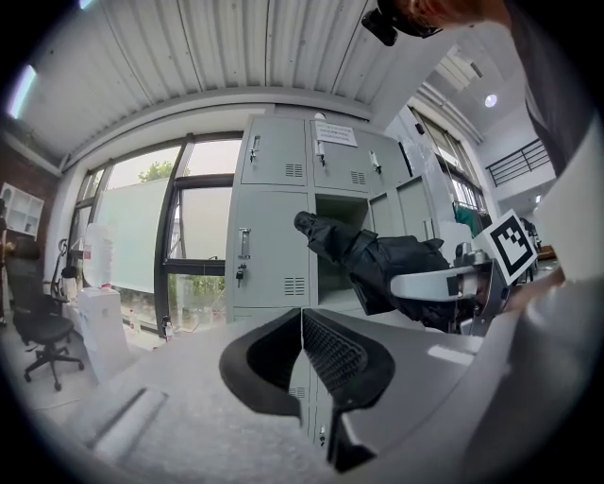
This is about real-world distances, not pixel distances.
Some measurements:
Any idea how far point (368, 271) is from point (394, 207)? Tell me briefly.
Best guess: 42.1 centimeters.

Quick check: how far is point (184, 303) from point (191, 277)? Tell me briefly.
Close to 29.5 centimeters.

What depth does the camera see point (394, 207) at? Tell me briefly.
The camera is 46.5 centimeters from point (394, 207).

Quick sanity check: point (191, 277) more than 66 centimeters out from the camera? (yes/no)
yes

